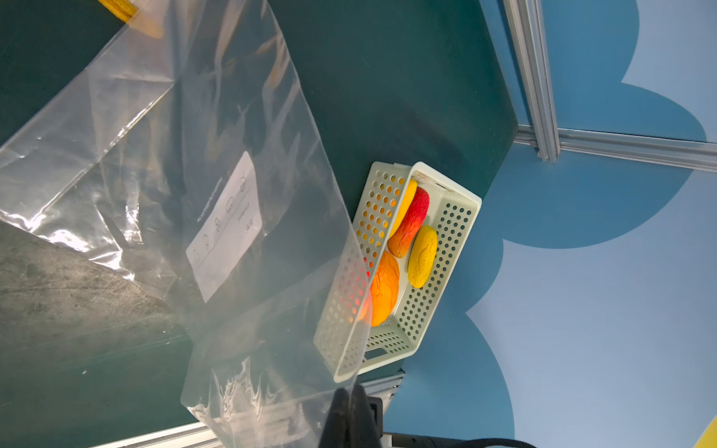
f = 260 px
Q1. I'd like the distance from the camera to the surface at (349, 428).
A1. 0.07 m from the camera.

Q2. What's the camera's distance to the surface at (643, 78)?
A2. The camera is 0.45 m from the surface at (643, 78).

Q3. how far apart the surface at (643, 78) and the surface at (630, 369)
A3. They're about 0.48 m apart.

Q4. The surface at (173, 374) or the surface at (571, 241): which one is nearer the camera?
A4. the surface at (173, 374)

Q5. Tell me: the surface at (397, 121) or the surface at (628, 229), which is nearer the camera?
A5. That would be the surface at (397, 121).

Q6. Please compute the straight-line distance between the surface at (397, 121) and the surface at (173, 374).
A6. Somewhere around 0.44 m.

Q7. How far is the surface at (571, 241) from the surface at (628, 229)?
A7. Somewhere around 0.09 m.

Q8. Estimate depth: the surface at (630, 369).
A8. Approximately 0.51 m.

